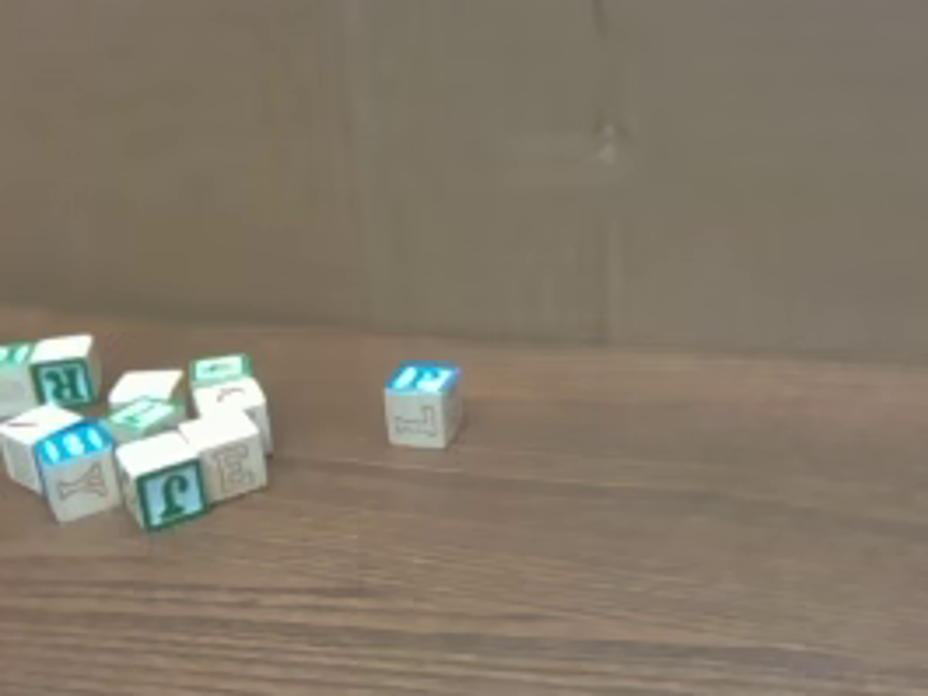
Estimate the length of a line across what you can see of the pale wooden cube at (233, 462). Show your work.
Actual span ~ 3.8 cm
Edges: (212, 415), (247, 491)
Span in the image = sqrt((247 - 212)**2 + (491 - 415)**2) = 84 px
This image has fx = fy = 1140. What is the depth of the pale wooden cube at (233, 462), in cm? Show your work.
Depth = focal length * actual span / span in the image = 1140 * 3.8 / 84 = 51.6 cm
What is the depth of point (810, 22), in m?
0.537
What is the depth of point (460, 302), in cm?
67.1
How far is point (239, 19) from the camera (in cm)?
64.3
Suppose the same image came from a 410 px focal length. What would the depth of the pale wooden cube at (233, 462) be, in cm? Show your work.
Depth = focal length * actual span / span in the image = 410 * 3.8 / 84 = 18.5 cm
